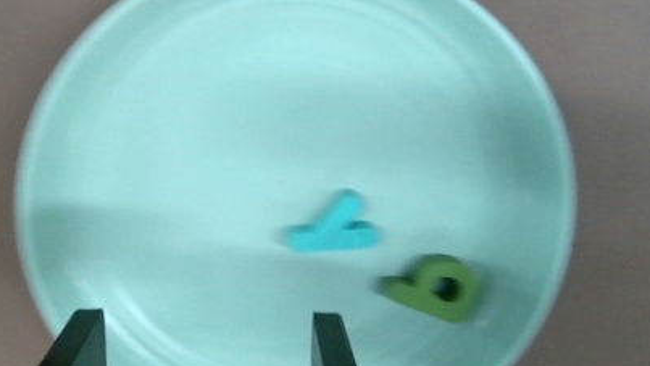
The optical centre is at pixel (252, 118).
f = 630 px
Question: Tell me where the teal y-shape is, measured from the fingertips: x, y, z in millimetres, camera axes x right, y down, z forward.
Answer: (42, -16, 78)

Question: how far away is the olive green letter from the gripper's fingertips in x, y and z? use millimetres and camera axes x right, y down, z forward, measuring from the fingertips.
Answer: (84, 7, 83)

